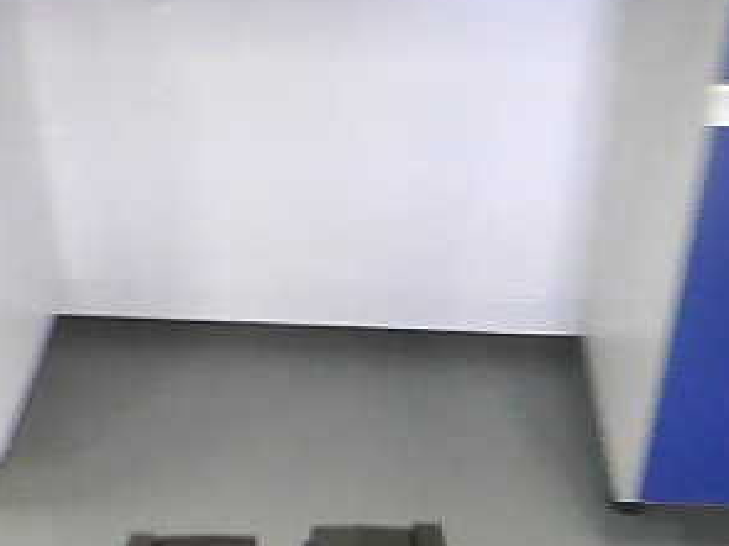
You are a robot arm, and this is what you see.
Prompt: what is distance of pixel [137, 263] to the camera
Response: It's 146.8cm away.

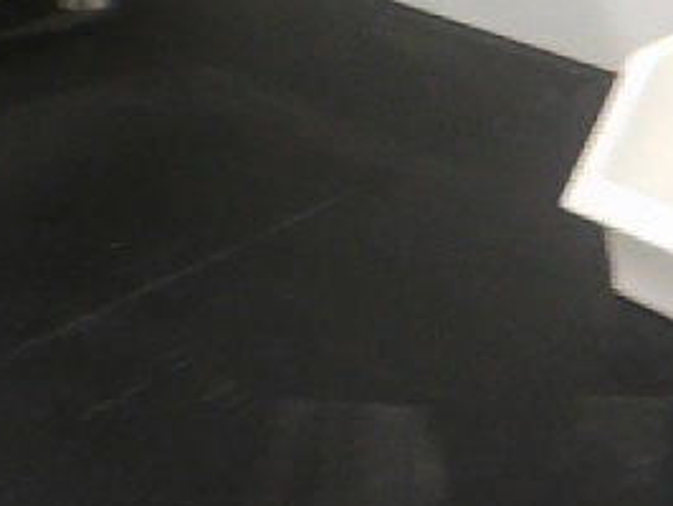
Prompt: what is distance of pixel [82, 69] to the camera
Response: It's 89.8cm away.

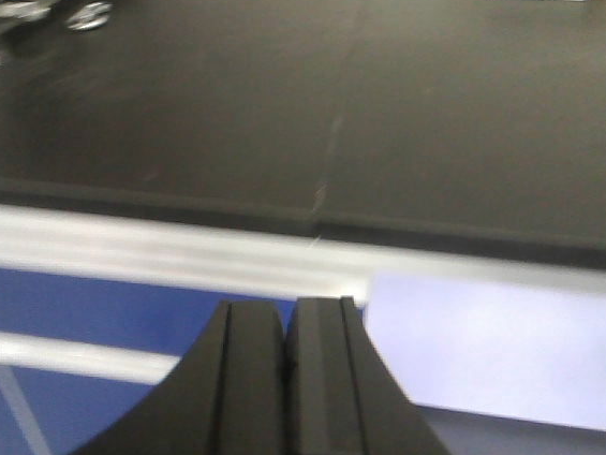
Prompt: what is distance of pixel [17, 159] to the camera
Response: It's 41.9cm away.

